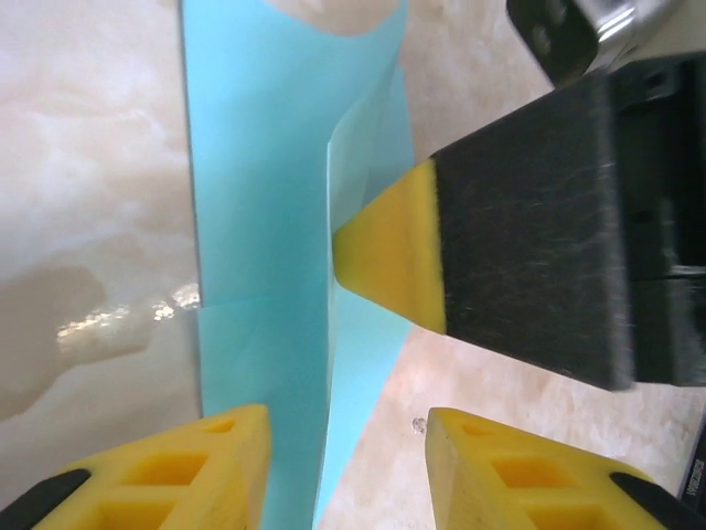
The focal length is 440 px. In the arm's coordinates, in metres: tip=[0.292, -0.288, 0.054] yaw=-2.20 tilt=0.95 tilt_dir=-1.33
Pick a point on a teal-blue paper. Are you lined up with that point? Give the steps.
Teal-blue paper: pixel (273, 82)
Spot straight below the gripper: (254, 411)
Offset right in the picture ≈ 0.000 m
Offset up in the picture ≈ 0.104 m
Picture right, in the arm's axes = (cos(yaw), sin(yaw)) = (cos(-2.20), sin(-2.20)) = (-0.589, -0.808)
Picture up, in the arm's axes = (-sin(yaw), cos(yaw)) = (0.808, -0.589)
Move = offset right × picture right + offset up × picture up = 0.000 × (-0.589, -0.808) + 0.104 × (0.808, -0.589) = (0.084, -0.061) m
Goal = tip + move = (0.292, -0.288) + (0.084, -0.061) = (0.376, -0.349) m
Distance to move = √(0.084² + (-0.061)²) = 0.104 m
Lined up (within 0.02 m)? 0.104 ≥ 0.02, so no
